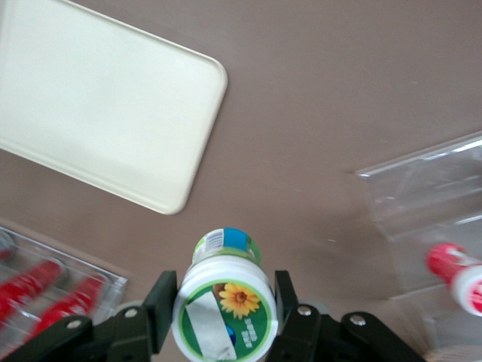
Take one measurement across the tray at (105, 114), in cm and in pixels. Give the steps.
Physical span ≈ 27.3 cm
Edge pixels: (64, 173), (124, 23)
Span in the image = √((124 − 64)² + (173 − 23)²) = 162 px
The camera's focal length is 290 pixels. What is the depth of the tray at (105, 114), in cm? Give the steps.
Distance from the camera = focal length × physical span ÷ span in the image = 290 × 27.3 ÷ 162 = 48.9 cm
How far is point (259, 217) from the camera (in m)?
0.497
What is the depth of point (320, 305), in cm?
51.8
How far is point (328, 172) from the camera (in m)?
0.473
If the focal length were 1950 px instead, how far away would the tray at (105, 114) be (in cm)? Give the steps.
Distance from the camera = focal length × physical span ÷ span in the image = 1950 × 27.3 ÷ 162 = 328.6 cm
